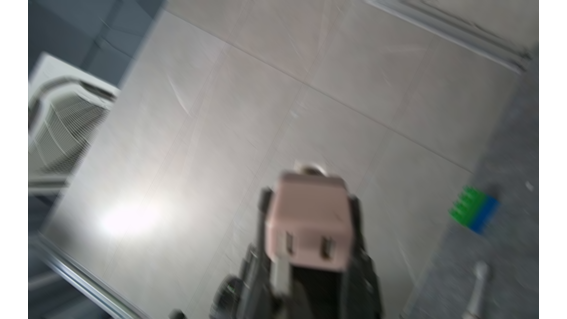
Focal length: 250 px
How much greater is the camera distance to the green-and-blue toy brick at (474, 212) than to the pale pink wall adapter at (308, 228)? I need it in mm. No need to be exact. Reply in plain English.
The camera's distance to the green-and-blue toy brick at (474, 212) is greater than its distance to the pale pink wall adapter at (308, 228) by 331 mm.

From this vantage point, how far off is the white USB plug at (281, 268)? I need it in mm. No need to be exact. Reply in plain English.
In camera coordinates, the white USB plug at (281, 268) has a depth of 88 mm.

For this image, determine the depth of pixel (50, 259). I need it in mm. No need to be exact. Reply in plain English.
From the viewpoint of this photo, pixel (50, 259) is 658 mm away.

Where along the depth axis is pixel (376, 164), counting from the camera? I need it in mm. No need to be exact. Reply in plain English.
Along the camera's viewing axis, pixel (376, 164) is 640 mm out.

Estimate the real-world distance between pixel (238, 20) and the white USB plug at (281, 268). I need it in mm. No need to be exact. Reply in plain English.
Taking depth into account, pixel (238, 20) and the white USB plug at (281, 268) are 757 mm apart.

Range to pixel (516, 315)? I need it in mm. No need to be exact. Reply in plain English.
The distance from the camera to pixel (516, 315) is 321 mm.

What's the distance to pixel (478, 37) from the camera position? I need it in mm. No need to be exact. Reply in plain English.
Pixel (478, 37) has a depth from the camera of 619 mm.

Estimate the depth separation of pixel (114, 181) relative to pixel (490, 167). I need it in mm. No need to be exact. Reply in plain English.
From the camera, pixel (114, 181) is more distant than pixel (490, 167) by 200 mm.

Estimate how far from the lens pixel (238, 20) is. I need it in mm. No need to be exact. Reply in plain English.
From the viewpoint of this photo, pixel (238, 20) is 710 mm away.

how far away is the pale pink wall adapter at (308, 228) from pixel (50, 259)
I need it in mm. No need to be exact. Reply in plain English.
The segment joining pixel (50, 259) and the pale pink wall adapter at (308, 228) has a length of 854 mm.

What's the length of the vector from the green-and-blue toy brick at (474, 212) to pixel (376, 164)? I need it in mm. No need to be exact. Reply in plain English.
The estimated distance from pixel (376, 164) to the green-and-blue toy brick at (474, 212) is 232 mm.

